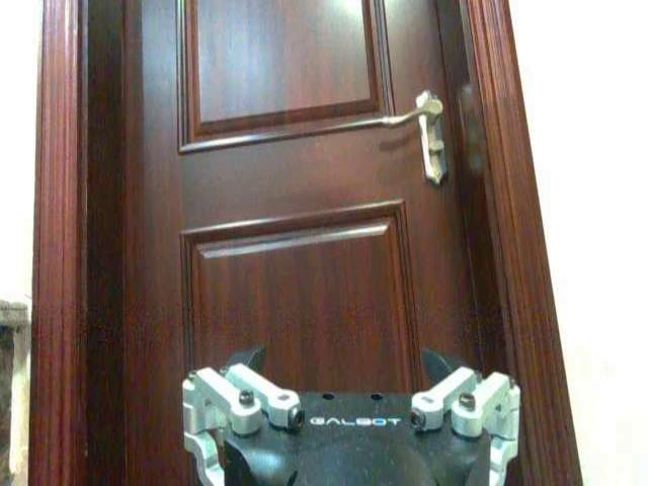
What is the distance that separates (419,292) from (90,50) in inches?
27.49

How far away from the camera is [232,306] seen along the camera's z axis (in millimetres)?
649

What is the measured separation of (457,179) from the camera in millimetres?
653

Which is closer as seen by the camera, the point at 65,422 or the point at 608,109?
the point at 65,422

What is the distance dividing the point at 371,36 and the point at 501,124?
1.002 feet

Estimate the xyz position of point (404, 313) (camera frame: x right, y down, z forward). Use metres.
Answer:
(0.146, 0.099, 0.639)

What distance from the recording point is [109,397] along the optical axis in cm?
57.2

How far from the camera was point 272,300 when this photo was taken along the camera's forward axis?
65.0 cm

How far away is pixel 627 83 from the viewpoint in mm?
559

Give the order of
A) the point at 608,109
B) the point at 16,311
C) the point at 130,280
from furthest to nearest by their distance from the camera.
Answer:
1. the point at 130,280
2. the point at 608,109
3. the point at 16,311

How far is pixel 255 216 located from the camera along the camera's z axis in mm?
666

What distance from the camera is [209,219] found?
0.666 metres

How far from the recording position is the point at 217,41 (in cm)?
70.9

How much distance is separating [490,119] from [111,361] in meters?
0.734

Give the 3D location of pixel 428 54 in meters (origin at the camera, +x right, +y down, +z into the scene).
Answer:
(0.209, -0.300, 0.692)

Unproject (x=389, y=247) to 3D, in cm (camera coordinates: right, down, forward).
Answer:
(11.9, 0.4, 65.3)

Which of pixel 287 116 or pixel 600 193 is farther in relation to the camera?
pixel 287 116

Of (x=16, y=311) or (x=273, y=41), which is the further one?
(x=273, y=41)

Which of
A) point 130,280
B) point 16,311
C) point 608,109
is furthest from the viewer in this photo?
point 130,280

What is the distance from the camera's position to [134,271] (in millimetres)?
645

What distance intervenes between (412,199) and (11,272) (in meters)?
0.725

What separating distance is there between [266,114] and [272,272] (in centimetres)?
24.7

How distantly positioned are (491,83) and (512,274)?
0.814 ft
